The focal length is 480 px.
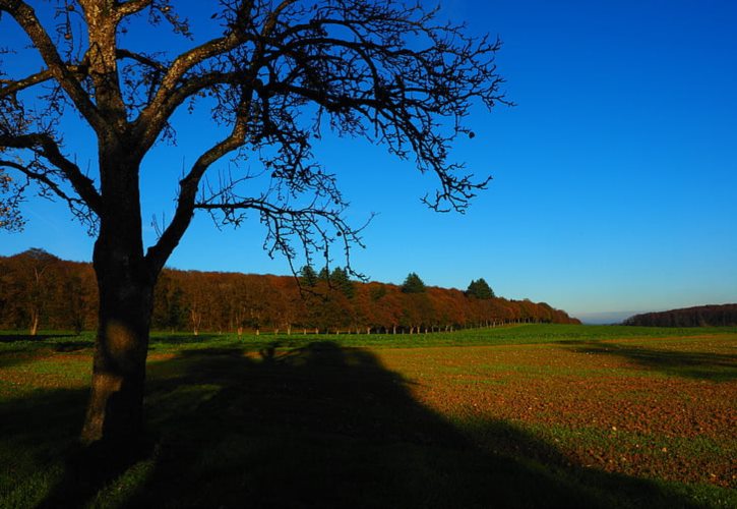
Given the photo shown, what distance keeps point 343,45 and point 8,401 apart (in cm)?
1248

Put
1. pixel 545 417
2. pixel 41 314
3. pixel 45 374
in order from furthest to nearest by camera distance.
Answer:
1. pixel 41 314
2. pixel 45 374
3. pixel 545 417

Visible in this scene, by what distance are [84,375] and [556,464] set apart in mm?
19464

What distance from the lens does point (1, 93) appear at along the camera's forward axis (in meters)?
6.98

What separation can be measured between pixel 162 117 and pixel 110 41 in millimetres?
1302

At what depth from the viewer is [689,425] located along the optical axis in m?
12.8

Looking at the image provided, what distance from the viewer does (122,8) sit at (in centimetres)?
679

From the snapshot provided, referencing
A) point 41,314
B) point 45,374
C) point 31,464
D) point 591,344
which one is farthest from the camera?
point 41,314

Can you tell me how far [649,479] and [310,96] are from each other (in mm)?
8034

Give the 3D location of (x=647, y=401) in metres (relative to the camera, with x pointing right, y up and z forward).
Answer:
(9.66, -5.10, 16.58)

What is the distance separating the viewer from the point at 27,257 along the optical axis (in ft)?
223

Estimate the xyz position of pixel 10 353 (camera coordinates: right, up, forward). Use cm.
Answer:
(-2228, -617, 2975)

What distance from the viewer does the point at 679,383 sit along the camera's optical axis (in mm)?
21125

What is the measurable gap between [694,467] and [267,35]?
422 inches

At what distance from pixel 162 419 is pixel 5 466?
3.35 metres

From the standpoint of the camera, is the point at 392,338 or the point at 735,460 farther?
the point at 392,338

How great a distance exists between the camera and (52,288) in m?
65.6

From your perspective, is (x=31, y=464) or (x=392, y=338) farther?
(x=392, y=338)

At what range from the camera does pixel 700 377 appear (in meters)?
23.1

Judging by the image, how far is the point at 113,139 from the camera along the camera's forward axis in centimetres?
629

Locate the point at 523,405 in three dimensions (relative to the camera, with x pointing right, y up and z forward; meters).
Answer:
(5.10, -4.98, 15.77)

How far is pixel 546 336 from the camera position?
73.7 metres

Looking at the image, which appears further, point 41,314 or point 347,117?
point 41,314
